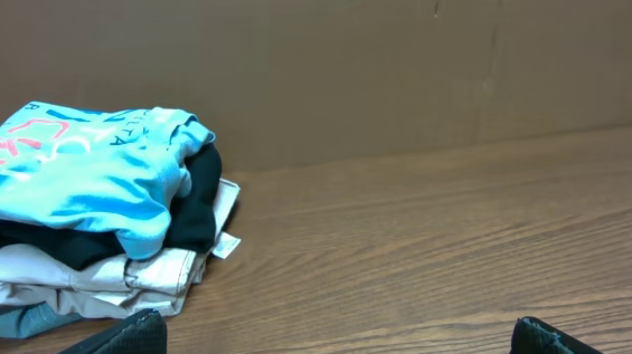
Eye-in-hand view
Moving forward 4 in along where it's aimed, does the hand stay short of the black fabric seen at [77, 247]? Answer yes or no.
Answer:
yes
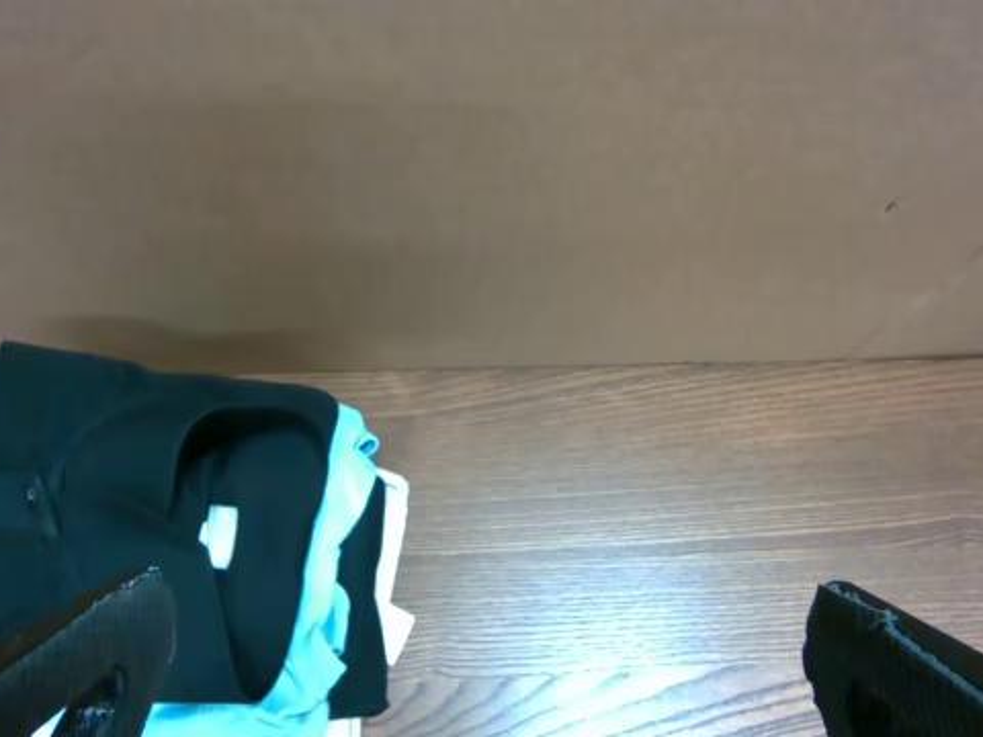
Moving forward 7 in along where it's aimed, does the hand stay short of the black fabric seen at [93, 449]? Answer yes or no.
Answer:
yes
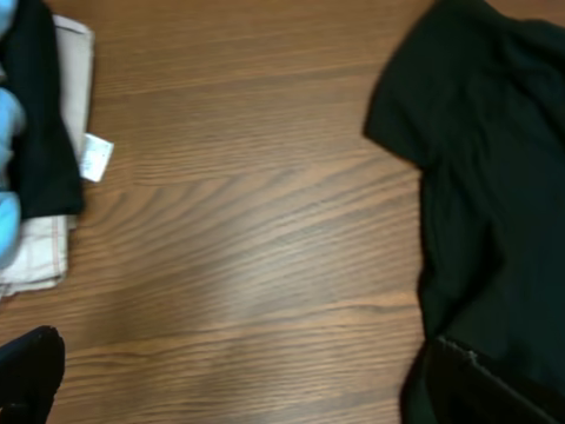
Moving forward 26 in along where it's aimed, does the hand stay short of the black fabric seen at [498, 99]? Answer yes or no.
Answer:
no
